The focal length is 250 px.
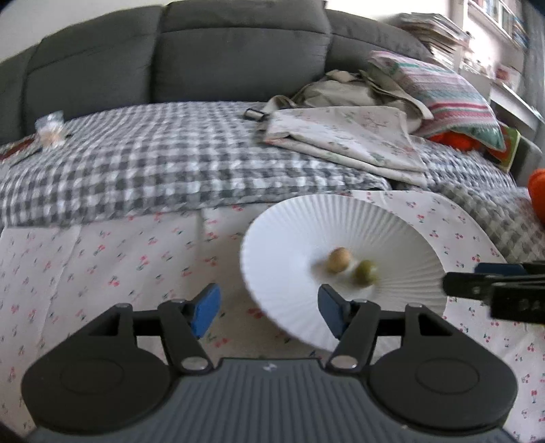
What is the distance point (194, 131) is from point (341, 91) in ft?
1.325

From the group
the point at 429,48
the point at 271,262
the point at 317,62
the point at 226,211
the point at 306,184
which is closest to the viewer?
the point at 271,262

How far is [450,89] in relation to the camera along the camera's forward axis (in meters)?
0.467

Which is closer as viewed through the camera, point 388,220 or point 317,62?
point 388,220

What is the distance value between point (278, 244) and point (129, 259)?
0.568 ft

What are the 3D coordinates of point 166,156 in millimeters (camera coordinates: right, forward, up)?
(-153, 343, 107)

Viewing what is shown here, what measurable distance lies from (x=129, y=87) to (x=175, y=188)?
0.605 meters

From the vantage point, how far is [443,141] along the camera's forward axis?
0.558 m

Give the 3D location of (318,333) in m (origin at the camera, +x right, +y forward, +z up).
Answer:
(0.037, 0.177, -0.079)

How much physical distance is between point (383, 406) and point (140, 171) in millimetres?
371

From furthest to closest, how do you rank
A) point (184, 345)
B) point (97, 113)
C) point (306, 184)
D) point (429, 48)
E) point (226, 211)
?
point (429, 48) > point (97, 113) > point (306, 184) > point (226, 211) > point (184, 345)

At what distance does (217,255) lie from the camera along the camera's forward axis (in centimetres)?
27.4

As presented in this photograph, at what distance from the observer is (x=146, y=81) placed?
0.661 metres

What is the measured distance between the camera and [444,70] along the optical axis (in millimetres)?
516

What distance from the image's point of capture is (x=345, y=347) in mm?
67

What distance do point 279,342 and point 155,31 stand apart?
0.959m

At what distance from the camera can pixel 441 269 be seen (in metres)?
0.221

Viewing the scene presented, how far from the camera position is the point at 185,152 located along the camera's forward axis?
356 millimetres

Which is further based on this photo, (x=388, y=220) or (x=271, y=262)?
(x=388, y=220)

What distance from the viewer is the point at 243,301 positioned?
23.4 cm

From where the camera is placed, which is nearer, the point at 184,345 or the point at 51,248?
the point at 184,345

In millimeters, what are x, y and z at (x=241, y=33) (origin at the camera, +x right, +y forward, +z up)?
(-89, 631, 626)

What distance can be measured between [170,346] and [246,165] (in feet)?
1.047
